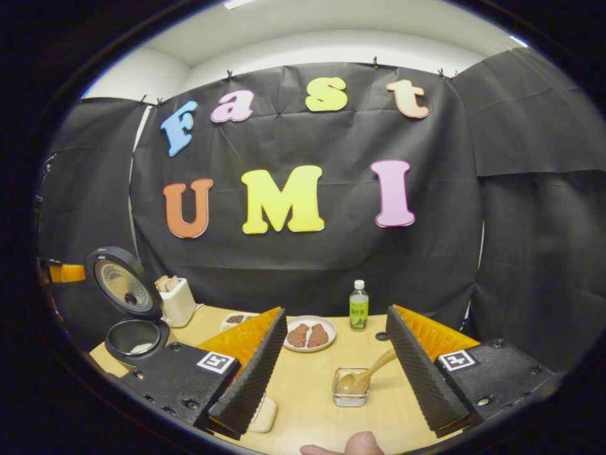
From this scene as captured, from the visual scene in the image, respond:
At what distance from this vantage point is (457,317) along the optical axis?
694 mm

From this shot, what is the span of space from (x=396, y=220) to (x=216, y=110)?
1.078 metres

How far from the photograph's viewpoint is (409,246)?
2.460ft

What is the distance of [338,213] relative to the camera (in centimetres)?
80.0

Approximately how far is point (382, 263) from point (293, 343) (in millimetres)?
499

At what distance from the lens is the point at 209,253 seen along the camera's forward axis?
0.869m

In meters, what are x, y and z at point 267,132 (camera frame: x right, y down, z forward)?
(-0.174, -0.493, 0.828)

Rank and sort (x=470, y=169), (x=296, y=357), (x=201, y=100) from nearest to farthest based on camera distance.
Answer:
(x=296, y=357) < (x=470, y=169) < (x=201, y=100)

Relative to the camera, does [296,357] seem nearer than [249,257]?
Yes

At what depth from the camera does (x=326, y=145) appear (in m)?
0.806

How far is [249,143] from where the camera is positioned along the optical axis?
840mm

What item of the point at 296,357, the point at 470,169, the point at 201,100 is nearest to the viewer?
the point at 296,357

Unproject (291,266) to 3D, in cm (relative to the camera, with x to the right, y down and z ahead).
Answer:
(-4.8, 18.6, 82.9)

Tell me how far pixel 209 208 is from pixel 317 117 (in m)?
0.678

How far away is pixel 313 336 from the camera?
22.33 inches

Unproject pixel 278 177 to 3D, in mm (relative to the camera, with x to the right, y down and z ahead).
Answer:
(-111, -240, 841)

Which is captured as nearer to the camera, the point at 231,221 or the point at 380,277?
the point at 380,277

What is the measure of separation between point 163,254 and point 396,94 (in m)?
1.521

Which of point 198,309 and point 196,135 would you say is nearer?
point 198,309

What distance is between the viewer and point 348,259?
796 millimetres

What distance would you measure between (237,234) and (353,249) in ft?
1.655

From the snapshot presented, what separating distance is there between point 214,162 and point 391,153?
2.631 ft

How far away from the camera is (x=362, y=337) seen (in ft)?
1.770
